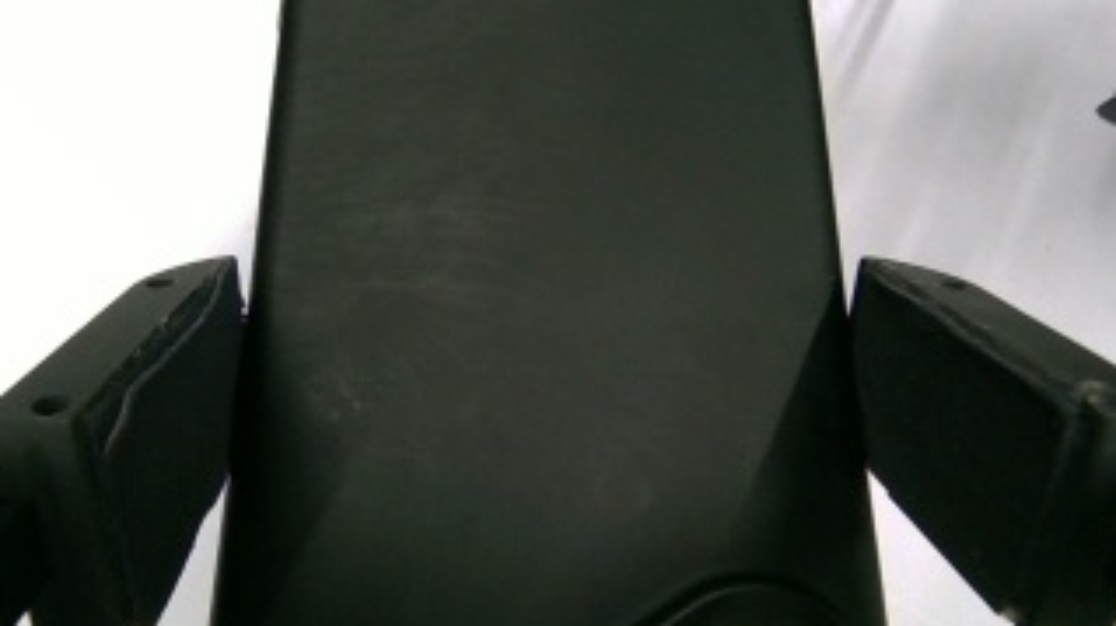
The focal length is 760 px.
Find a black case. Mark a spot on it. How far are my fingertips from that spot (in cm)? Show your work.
Where the fingertips would meet: at (564, 314), depth ≈ 11.2 cm
Black case: at (551, 477), depth ≈ 8.4 cm
Ahead = object depth - fingertip depth = 8.4 - 11.2 = -2.8 cm
Right of the fingertips ≈ -0.4 cm
Down from the fingertips ≈ 1.7 cm
Total distance = sqrt(ahead^2 + right^2 + down^2) = sqrt((-2.8)^2 + (-0.4)^2 + 1.7^2) = 3.3 cm
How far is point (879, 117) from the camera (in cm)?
26.2
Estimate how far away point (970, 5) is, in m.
0.281
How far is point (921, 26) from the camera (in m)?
0.276
